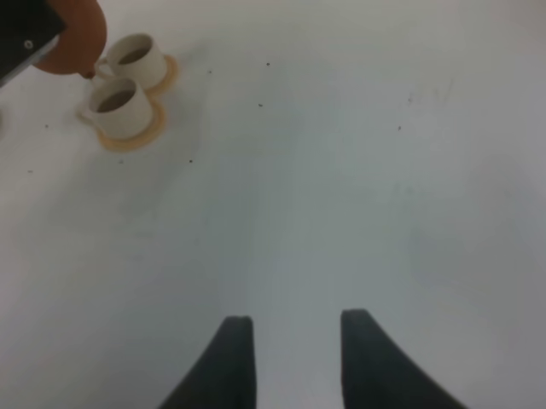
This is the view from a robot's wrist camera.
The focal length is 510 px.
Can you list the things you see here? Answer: Two cups, tan coasters, a brown rounded object, a pale surface, dark gripper fingers
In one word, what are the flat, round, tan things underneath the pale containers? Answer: Coasters
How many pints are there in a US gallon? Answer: There are 8 pints in a US gallon.
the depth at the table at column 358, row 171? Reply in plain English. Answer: It's roughly 16.3 inches from the lens.
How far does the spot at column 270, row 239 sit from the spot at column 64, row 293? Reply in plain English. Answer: It's about 6.5 inches.
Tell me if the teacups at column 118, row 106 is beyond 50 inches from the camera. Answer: No.
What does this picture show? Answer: A gripper's dark fingers reach over a mostly bare, pale speckled surface, with two cups on tan coasters and a brown rounded object near one corner.
